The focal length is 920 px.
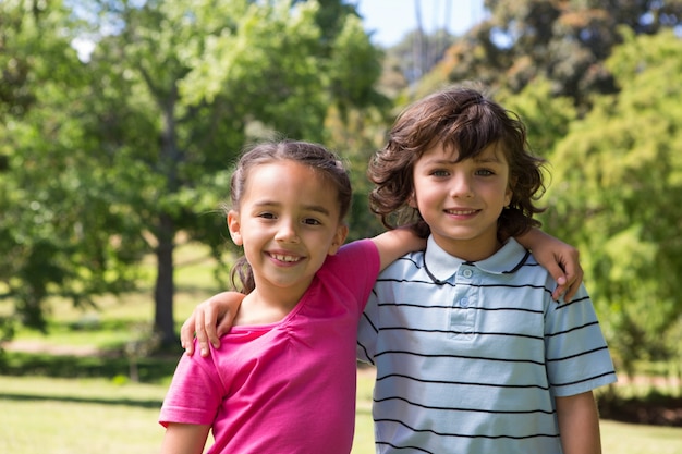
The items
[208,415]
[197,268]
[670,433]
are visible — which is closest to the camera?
[208,415]

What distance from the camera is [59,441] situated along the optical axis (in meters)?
7.71

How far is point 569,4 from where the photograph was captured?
2280cm

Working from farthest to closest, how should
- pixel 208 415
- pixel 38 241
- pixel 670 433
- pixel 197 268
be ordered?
pixel 197 268, pixel 38 241, pixel 670 433, pixel 208 415

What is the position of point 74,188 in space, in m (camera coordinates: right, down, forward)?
(-4.60, -0.66, 15.94)

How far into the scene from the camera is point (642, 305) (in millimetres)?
11938

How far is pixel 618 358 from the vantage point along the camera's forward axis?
1248 cm

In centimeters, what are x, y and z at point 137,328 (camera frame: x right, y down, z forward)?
(-442, 220, 2005)

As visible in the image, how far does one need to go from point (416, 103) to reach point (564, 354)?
66 centimetres

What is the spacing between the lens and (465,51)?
23812 mm

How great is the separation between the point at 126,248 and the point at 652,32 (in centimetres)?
1358

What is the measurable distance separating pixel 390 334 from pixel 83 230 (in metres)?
14.9

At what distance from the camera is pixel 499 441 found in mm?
1932

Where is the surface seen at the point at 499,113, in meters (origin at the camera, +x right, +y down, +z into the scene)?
(0.36, -0.26, 2.09)

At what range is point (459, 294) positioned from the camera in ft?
6.68

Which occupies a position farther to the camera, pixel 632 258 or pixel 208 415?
pixel 632 258

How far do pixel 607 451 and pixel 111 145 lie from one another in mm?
13353

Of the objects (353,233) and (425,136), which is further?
(353,233)

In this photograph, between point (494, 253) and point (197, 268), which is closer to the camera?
point (494, 253)

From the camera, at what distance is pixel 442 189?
202 centimetres

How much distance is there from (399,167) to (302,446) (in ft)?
2.28

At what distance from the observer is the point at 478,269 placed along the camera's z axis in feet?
6.75

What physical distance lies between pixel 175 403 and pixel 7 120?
14612 millimetres
